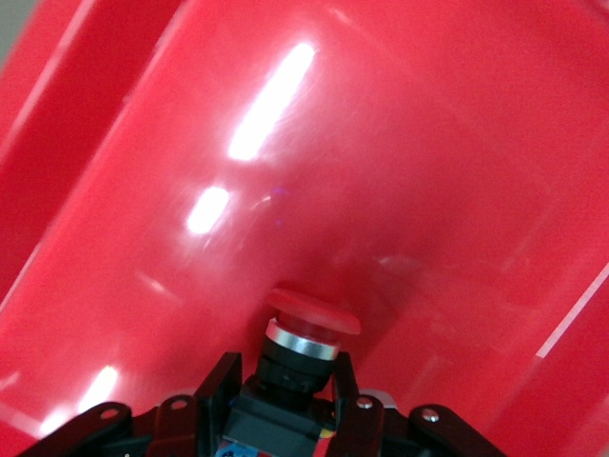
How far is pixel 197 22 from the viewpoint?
0.459 ft

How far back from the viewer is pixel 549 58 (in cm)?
14.9

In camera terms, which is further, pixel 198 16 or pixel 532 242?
pixel 532 242

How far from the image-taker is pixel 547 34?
0.483ft

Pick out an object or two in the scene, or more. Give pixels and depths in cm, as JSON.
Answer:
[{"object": "red button", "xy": [304, 344], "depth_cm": 13.3}]

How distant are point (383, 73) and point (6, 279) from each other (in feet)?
0.563

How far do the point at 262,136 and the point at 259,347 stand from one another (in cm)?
9.1

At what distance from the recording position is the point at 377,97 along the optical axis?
148 millimetres

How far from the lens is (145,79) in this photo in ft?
0.467

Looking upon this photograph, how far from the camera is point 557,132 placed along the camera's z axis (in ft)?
0.507

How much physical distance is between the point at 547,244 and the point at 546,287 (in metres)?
0.020

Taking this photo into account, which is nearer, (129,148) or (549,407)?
(129,148)

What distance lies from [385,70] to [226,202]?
8.3cm

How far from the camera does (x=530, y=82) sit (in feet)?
0.491

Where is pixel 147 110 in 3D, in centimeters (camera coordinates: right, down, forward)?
(-6.3, -4.8, 14.4)

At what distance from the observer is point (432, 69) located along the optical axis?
0.147 metres

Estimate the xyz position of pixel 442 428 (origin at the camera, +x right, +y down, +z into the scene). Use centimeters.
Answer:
(3.8, 5.5, 10.2)
